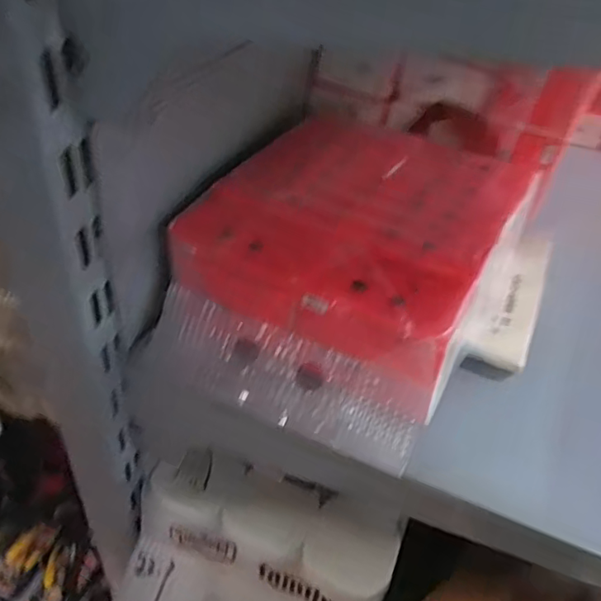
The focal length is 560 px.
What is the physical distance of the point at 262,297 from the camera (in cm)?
37.6

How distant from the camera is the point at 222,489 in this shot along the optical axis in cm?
51.8

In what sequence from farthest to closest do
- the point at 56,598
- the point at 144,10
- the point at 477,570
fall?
the point at 56,598 > the point at 477,570 > the point at 144,10

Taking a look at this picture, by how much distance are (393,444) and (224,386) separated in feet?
0.401

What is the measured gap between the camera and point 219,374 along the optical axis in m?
0.390

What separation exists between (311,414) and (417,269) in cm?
11.7

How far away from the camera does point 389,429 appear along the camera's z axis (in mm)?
346

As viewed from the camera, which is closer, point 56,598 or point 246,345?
point 246,345

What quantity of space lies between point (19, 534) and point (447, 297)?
1311mm

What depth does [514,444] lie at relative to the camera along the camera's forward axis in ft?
1.197

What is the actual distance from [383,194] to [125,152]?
19.5cm

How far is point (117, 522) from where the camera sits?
1.977 feet

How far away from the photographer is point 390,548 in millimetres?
494

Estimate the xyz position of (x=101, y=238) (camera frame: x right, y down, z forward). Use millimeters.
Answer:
(-122, -38, 344)

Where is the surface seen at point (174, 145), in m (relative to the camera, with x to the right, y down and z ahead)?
(-0.082, -0.101, 0.364)

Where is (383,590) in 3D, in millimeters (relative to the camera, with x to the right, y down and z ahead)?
(71, 247, 474)

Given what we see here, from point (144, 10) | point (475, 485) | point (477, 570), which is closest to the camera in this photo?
point (144, 10)

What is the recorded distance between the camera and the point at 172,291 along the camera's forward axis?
405 millimetres

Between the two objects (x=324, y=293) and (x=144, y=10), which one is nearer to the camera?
(x=144, y=10)

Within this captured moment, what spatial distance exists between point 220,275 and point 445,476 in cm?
19.6

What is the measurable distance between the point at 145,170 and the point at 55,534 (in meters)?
1.215

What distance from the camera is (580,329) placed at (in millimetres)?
454

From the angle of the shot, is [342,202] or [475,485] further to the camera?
[342,202]
